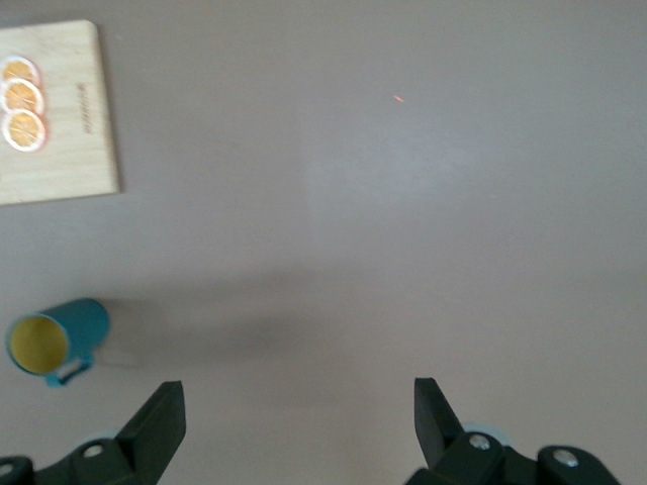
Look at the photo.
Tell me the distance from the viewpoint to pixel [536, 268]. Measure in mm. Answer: Roughly 563 mm
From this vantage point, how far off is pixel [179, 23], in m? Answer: Roughly 0.545 m
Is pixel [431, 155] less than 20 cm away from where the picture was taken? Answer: No
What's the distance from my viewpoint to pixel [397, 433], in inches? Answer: Roughly 23.2 in
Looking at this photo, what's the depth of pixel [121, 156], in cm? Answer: Roughly 56.3 cm
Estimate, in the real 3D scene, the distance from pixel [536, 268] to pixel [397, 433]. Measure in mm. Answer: Roughly 321 mm
